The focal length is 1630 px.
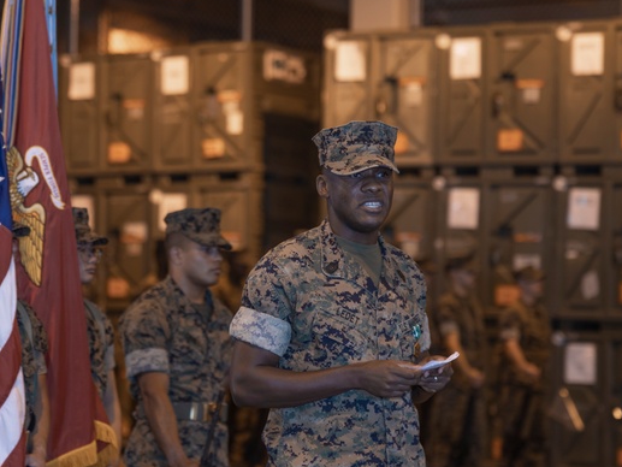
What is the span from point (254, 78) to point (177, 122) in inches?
35.8

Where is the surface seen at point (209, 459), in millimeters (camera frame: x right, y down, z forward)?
(-411, 917, 6634)

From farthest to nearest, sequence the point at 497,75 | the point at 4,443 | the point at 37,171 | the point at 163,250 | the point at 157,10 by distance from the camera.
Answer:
the point at 157,10, the point at 497,75, the point at 163,250, the point at 37,171, the point at 4,443

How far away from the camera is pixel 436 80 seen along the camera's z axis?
14.3 m

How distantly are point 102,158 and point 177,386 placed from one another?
30.0 feet

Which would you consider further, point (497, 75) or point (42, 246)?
point (497, 75)

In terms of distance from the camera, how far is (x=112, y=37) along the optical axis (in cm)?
1845

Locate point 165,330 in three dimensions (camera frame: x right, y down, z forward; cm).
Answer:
(-61, 41, 683)

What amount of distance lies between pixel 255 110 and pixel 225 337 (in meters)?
8.16

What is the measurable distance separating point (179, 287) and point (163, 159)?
28.1 ft

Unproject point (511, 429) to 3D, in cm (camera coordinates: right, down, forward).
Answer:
(163, 158, 1331)

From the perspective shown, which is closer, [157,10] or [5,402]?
[5,402]

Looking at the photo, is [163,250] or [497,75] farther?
[497,75]

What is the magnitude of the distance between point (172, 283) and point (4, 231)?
4.30 ft

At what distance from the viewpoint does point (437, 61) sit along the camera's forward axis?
14310 millimetres

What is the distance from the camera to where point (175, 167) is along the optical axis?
15.4m

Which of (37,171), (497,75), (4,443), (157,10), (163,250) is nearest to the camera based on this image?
(4,443)

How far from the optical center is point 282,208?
15.6m

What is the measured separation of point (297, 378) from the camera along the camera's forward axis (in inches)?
178

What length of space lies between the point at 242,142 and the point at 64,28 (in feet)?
11.9

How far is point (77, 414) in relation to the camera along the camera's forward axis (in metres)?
6.21

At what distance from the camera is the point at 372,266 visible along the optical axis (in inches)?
188

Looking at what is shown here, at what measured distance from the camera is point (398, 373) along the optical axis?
4.37 m
